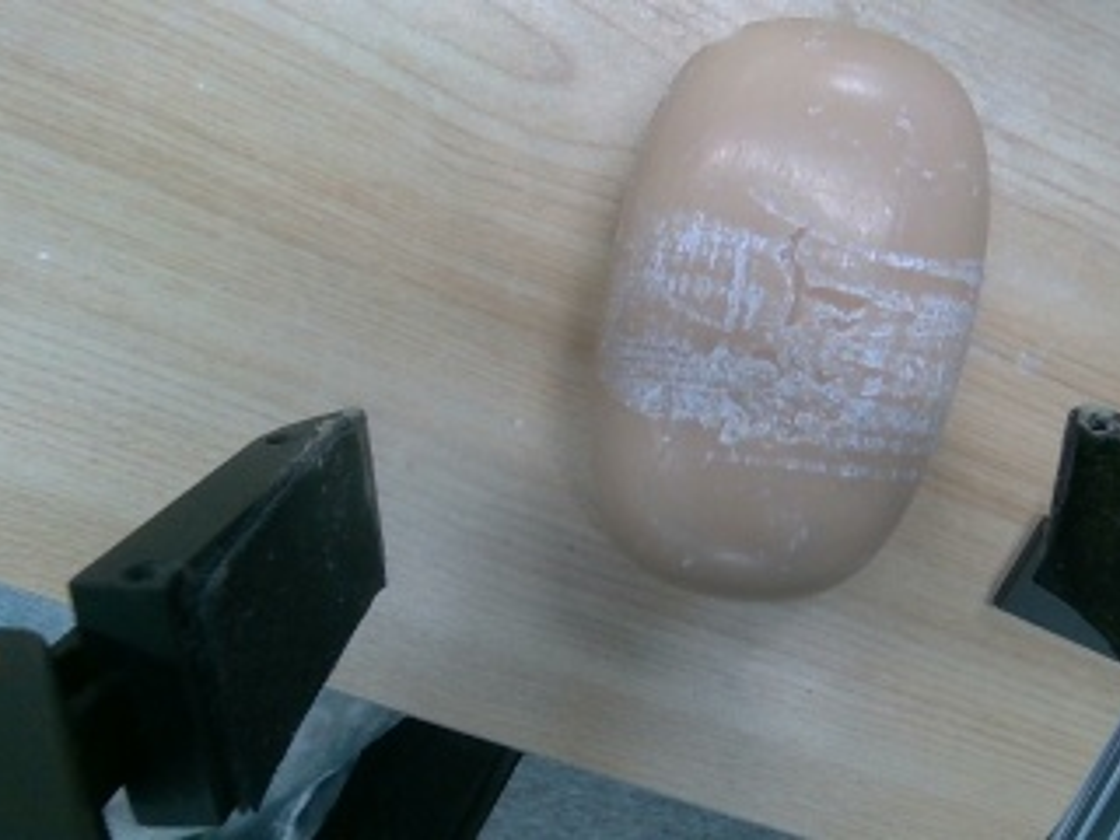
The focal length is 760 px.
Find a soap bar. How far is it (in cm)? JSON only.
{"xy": [796, 306], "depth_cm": 11.0}
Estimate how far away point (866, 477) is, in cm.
11.7
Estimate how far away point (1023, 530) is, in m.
0.15
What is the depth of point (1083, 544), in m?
0.09
